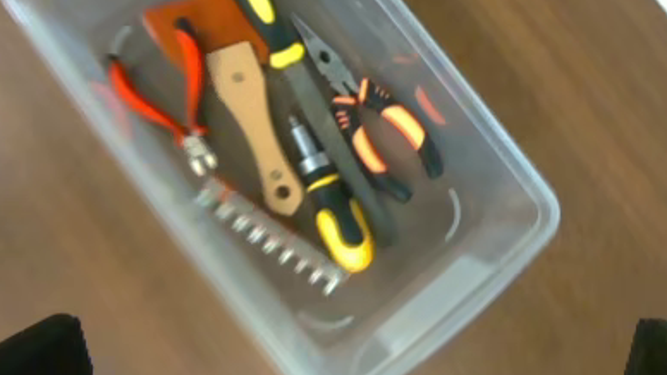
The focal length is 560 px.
Where along the depth axis is pixel (581, 324), counting from the camera?
roughly 42.8 centimeters
Pixel (21, 83) — depth?
roughly 40.7 centimeters
I'd like the distance from the camera to pixel (128, 59).
roughly 41.3 centimeters
the depth at pixel (169, 135)?
roughly 41.0 centimeters
